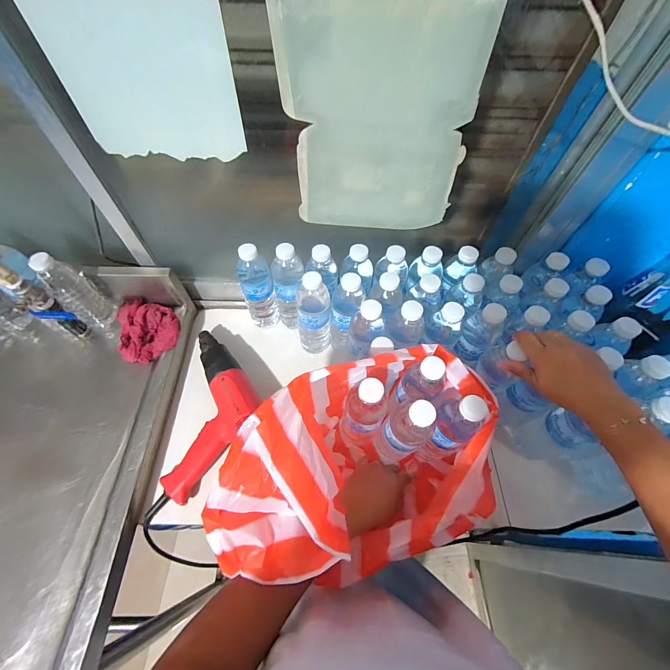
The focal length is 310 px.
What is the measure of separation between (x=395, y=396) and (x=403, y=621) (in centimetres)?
25.5

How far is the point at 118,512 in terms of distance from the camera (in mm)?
448

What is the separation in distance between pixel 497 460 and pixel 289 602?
398 millimetres

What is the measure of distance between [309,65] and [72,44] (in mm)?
257

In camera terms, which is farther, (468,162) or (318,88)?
(468,162)

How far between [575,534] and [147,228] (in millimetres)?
1087

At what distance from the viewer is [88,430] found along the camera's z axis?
1.672ft

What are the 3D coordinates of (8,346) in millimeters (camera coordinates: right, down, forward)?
(-685, 25, 633)

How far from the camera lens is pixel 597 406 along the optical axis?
0.357 m

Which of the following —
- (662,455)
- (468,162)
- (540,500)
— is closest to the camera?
(662,455)

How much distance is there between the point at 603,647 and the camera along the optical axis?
0.993 m

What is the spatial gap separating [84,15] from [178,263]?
1.205ft

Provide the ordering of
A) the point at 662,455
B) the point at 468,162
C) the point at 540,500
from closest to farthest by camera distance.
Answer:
the point at 662,455
the point at 540,500
the point at 468,162

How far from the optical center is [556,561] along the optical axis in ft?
2.455

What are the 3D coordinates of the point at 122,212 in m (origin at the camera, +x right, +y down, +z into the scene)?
(-0.348, -0.200, 0.495)

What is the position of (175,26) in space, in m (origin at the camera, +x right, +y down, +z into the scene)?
(-0.166, -0.320, 0.313)

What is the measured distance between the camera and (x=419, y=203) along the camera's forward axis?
0.490m

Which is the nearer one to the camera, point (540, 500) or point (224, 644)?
point (224, 644)

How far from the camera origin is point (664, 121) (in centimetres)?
37.0

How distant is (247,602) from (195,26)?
0.585m

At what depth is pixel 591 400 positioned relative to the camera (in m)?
0.361

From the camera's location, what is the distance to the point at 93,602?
0.397 metres

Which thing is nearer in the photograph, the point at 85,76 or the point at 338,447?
the point at 85,76
